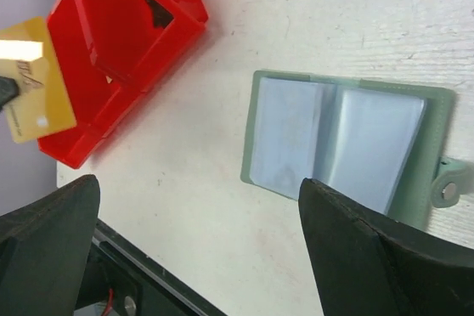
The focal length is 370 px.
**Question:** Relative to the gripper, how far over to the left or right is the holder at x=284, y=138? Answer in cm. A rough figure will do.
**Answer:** right by 7 cm

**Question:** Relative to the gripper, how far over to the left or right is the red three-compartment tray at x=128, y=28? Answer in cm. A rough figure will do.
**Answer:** left by 9 cm

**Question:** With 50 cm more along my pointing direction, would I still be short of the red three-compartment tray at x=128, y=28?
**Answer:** no

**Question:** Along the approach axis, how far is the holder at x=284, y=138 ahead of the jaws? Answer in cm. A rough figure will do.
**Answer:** 12 cm

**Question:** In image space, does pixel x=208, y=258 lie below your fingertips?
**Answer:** yes

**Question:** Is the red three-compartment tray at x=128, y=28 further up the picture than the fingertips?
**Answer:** yes

